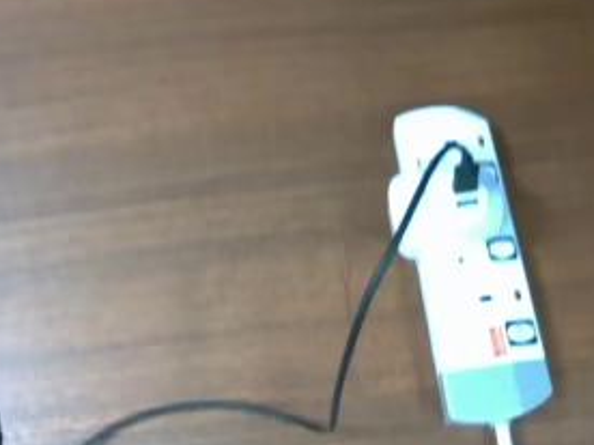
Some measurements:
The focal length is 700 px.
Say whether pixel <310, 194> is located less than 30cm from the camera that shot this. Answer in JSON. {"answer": false}
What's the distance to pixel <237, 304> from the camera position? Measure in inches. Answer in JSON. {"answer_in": 18.4}
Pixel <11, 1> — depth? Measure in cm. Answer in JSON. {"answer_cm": 56.6}
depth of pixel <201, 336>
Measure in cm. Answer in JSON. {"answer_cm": 46.1}
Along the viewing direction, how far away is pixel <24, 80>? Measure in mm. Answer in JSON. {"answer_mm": 540}
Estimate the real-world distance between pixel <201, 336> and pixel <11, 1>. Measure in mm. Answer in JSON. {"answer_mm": 321}
